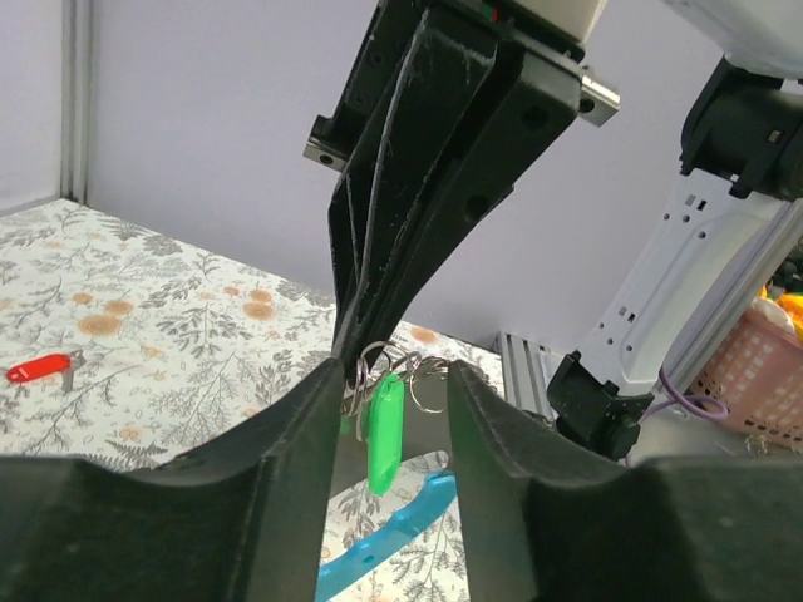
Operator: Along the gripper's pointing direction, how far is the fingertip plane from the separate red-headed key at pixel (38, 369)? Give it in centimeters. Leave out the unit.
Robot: 15.5
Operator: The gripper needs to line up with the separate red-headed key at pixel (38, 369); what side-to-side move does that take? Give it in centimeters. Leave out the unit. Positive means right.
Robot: -32.6
